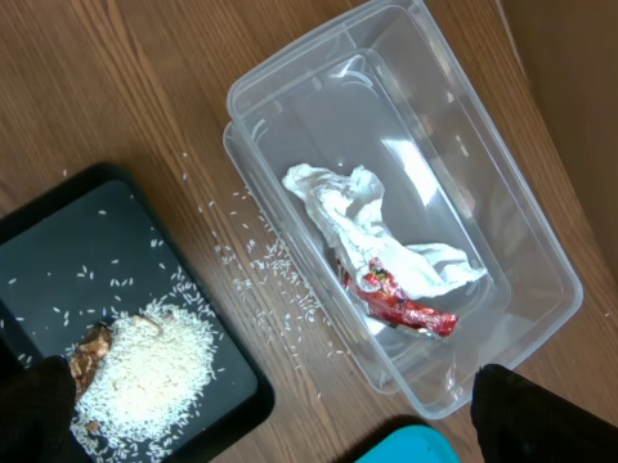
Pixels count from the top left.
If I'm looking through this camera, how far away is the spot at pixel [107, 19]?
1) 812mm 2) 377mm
2)

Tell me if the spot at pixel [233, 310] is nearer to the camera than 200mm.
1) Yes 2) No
2)

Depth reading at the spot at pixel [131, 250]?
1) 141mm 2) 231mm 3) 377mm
3)

